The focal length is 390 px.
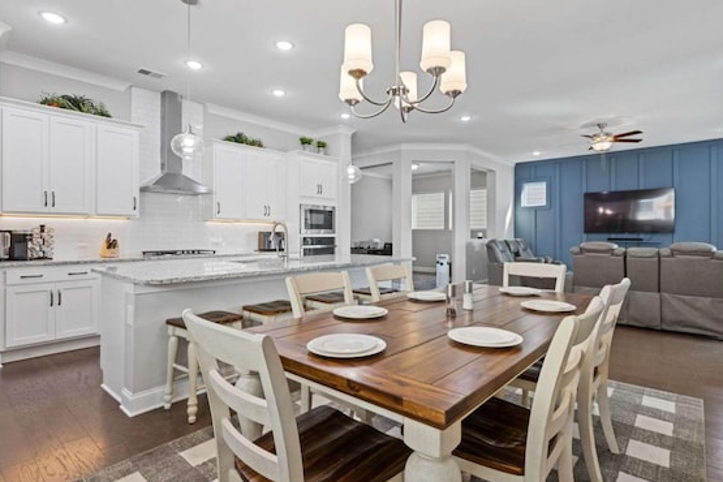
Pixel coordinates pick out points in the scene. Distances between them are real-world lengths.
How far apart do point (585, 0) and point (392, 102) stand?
171 centimetres

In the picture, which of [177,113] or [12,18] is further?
[177,113]

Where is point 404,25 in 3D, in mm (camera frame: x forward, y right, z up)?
(3096, 344, 1719)

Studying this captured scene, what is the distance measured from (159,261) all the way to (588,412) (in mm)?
4003

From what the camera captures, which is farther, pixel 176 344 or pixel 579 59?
pixel 579 59

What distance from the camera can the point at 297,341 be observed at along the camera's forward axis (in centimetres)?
148

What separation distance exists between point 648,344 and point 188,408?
440 cm

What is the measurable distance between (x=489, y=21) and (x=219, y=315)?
302 centimetres

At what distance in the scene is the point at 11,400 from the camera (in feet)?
9.07

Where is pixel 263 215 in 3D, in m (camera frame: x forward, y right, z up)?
(5.60, -1.38, 0.36)

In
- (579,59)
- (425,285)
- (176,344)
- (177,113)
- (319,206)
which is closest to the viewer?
(176,344)

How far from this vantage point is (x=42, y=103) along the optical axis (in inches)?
155

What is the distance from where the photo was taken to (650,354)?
3.75 metres

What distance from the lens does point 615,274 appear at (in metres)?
4.87

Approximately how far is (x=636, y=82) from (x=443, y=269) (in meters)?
4.51

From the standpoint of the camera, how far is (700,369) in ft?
11.0

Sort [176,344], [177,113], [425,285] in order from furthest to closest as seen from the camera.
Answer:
[425,285]
[177,113]
[176,344]

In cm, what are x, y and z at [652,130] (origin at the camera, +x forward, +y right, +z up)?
(633, 478, 181)

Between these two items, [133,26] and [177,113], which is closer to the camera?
[133,26]

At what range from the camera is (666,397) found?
9.04ft

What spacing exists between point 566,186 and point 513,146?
79.6 inches

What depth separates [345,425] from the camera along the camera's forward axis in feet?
4.62

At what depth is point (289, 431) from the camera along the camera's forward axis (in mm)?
989
